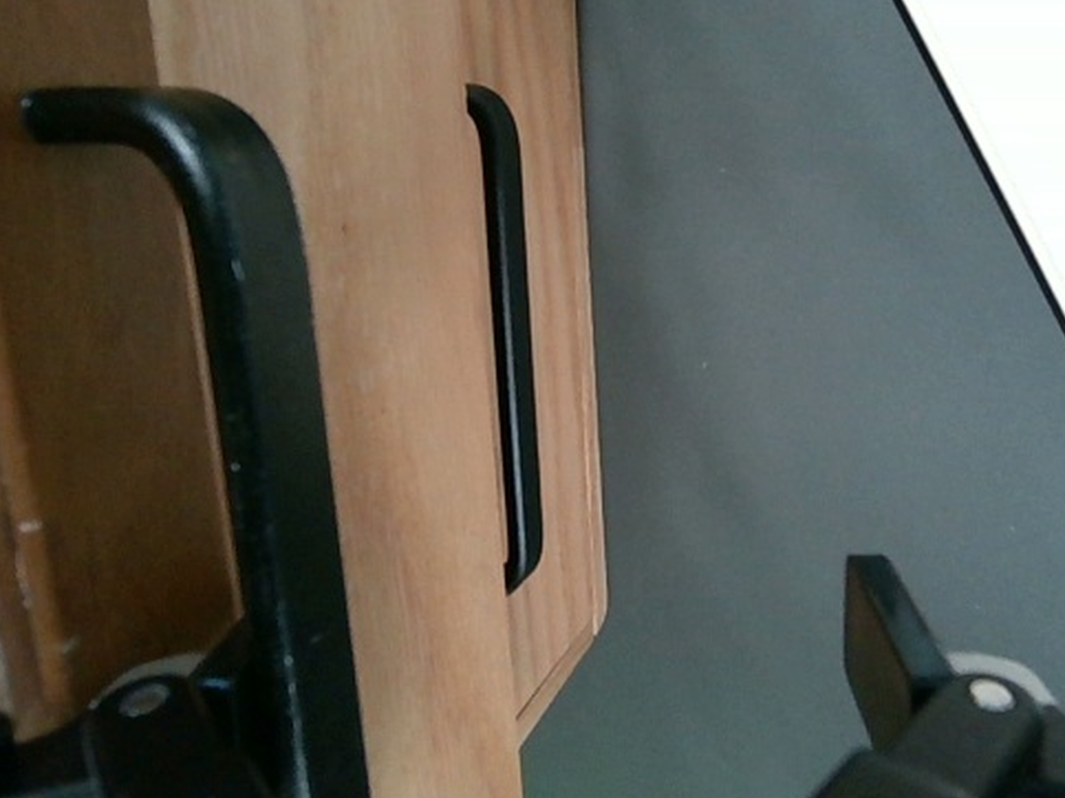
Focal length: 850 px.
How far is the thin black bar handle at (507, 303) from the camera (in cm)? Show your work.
Real size ≈ 15.7 cm
Endpoints: (491, 91), (529, 573)
Size in pixels = √((529 - 491)² + (573 - 91)²) = 483 px
Depth = focal length × real size / size in pixels = 850 × 15.7 / 483 = 27.6 cm
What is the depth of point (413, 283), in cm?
19.5
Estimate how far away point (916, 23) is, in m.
0.323
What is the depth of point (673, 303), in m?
0.390
